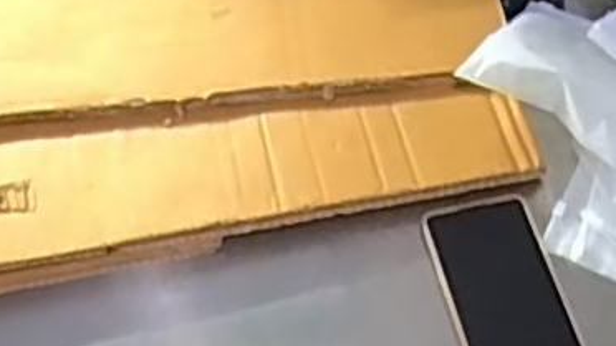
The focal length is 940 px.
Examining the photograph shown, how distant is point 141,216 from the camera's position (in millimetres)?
653

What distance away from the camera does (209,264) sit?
661 millimetres

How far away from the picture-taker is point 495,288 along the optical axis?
2.081ft

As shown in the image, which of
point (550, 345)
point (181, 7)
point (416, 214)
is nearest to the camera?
point (550, 345)

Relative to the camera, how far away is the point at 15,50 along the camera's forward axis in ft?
2.407

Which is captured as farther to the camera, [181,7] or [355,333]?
[181,7]

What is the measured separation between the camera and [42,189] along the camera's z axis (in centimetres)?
67.4

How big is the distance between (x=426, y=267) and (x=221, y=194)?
0.498 feet

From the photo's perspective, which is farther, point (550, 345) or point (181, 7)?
point (181, 7)

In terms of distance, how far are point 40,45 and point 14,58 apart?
23mm

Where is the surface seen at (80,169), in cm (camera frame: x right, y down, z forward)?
(-16.6, -0.2, 68.4)

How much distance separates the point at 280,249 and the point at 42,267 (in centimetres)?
16.7

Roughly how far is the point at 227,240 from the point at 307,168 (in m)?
0.077

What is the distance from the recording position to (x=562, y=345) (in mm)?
610

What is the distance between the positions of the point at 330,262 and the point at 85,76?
237 millimetres

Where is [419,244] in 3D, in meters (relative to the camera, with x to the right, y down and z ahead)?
(0.078, 0.050, 0.660)

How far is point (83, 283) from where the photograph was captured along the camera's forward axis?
65.8cm

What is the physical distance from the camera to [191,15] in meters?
0.741

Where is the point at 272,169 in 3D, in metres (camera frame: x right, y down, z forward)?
(-0.026, -0.002, 0.676)

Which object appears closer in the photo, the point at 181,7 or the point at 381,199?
the point at 381,199

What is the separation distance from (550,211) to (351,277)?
0.151 metres

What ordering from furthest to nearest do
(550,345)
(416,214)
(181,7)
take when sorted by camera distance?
(181,7) > (416,214) > (550,345)

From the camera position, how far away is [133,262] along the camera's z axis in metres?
0.661
